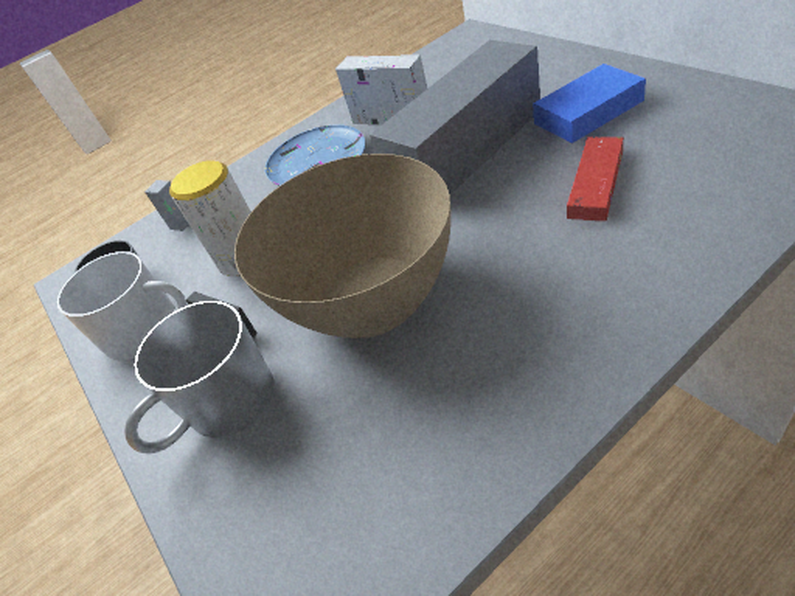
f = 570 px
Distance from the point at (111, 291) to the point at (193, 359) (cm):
17.7 cm
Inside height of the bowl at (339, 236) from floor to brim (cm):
10.3 cm
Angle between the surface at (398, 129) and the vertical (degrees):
90 degrees
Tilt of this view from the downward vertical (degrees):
45 degrees
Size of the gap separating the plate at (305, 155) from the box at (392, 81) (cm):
2.0 cm
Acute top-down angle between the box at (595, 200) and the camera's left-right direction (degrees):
68 degrees
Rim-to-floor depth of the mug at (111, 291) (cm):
7.2 cm
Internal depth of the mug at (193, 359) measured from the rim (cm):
8.1 cm
